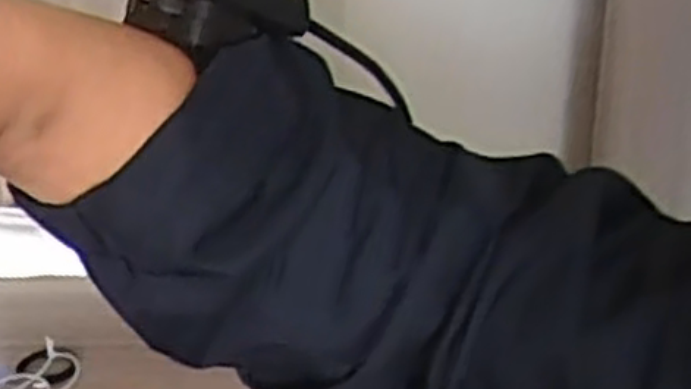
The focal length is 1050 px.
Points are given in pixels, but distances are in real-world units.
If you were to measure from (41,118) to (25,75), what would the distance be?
0.02 m

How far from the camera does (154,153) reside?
0.33m

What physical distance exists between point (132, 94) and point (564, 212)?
19.4 centimetres

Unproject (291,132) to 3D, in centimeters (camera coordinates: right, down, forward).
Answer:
(-1.8, -2.1, 35.7)

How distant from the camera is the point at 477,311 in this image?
0.42 meters

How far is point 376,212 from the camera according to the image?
15.47 inches

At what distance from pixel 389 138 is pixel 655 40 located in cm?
143.8

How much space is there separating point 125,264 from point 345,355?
109mm

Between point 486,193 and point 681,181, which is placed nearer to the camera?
point 486,193

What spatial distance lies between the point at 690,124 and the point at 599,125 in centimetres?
14.7

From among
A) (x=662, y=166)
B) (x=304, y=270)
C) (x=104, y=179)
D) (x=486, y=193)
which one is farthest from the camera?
(x=662, y=166)

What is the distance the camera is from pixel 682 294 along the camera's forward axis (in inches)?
14.62

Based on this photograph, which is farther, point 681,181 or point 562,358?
point 681,181

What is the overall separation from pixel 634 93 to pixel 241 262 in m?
1.52

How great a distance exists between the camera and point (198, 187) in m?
0.34

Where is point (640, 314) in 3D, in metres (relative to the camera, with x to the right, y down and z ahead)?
(0.100, 0.041, 0.371)

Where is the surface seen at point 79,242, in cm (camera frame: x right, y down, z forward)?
(-8.8, 1.6, 34.1)

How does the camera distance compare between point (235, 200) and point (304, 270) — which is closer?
point (235, 200)

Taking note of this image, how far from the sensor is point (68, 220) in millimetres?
335

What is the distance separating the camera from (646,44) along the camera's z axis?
1767 millimetres

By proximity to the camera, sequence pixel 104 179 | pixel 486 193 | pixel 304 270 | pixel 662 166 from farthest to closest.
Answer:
1. pixel 662 166
2. pixel 486 193
3. pixel 304 270
4. pixel 104 179

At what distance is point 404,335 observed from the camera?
0.42m

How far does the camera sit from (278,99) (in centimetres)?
35.8
